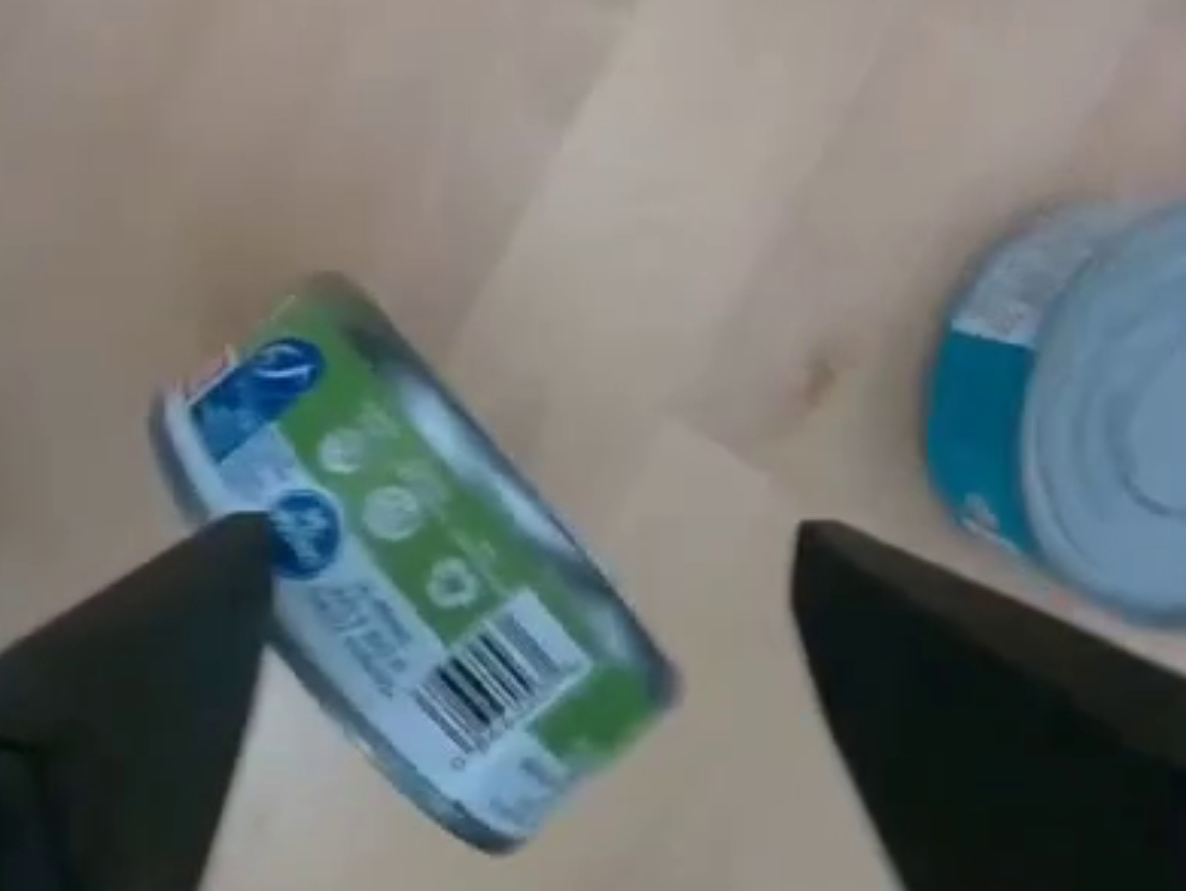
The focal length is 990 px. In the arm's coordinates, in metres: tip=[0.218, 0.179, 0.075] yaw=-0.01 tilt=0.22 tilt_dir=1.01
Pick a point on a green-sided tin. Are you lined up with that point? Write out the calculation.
Green-sided tin: at (393, 548)
Spot straight below the gripper: (541, 555)
Error right in the picture ≈ -0.017 m
Error up in the picture ≈ 0.002 m
Picture right, in the arm's axes = (cos(yaw), sin(yaw)) = (cos(-0.01), sin(-0.01)) = (1.000, -0.010)
Picture up, in the arm's axes = (-sin(yaw), cos(yaw)) = (0.010, 1.000)
Move = error right · picture right + error up · picture up = -0.017 · (1.000, -0.010) + 0.002 · (0.010, 1.000) = (-0.017, 0.002) m
New position = tip + move = (0.218, 0.179) + (-0.017, 0.002) = (0.201, 0.181) m
Distance to move = √((-0.017)² + 0.002²) = 0.017 m
Lined up (within 0.02 m)? 0.017 < 0.02, so yes
